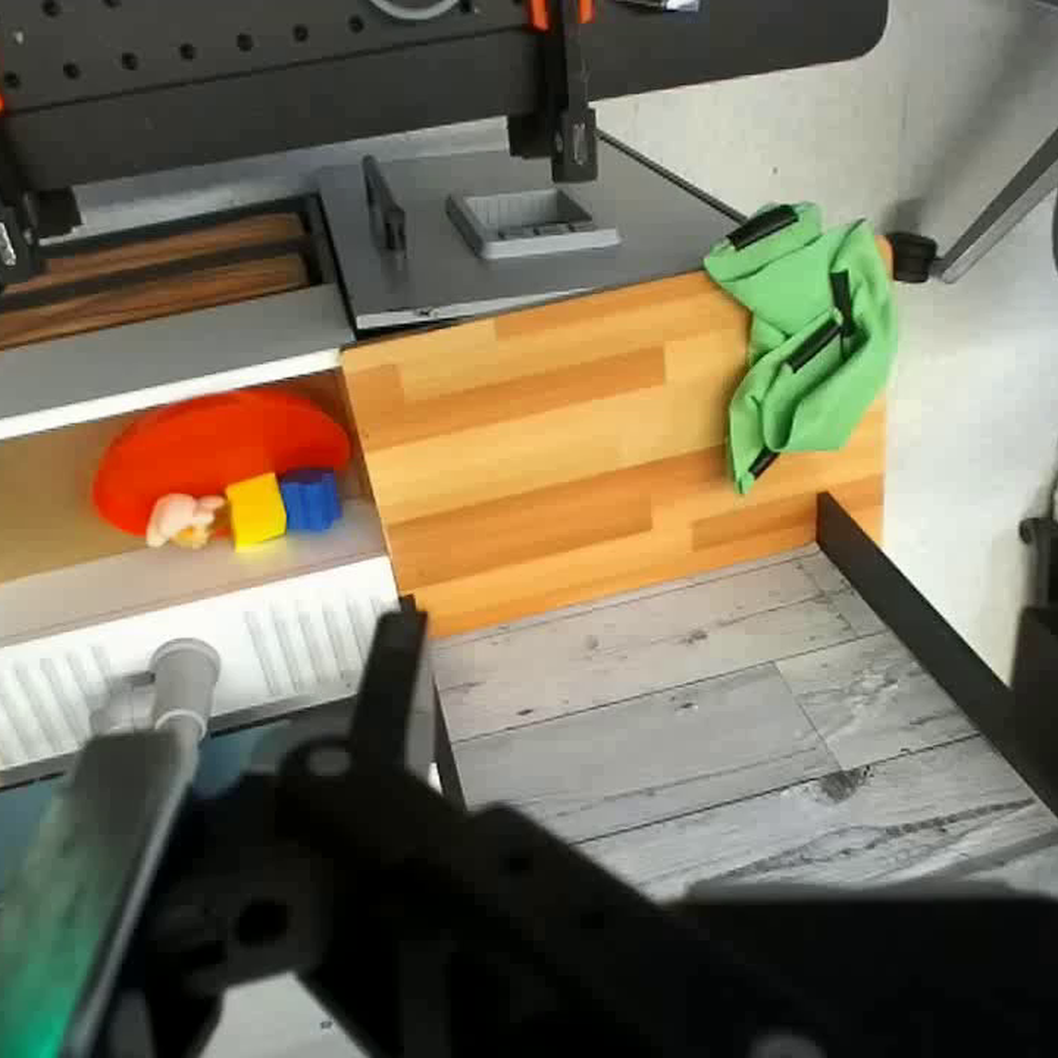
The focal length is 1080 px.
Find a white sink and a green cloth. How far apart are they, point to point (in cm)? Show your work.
White sink: pixel (0, 513), depth ≈ 79.4 cm
Green cloth: pixel (817, 393), depth ≈ 77.6 cm
Difference across the image ≈ 60.3 cm
Depth difference = 79.4 - 77.6 = 1.8 cm
Total distance = √(difference across the image² + depth difference²) = √(60.3² + 1.8²) = 60.3 cm
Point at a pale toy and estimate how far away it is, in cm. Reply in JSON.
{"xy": [181, 516], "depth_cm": 80.7}
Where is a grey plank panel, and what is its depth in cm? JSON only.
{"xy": [635, 758], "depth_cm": 73.3}
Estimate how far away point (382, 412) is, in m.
0.752
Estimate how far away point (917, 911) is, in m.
0.095
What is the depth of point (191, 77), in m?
0.545
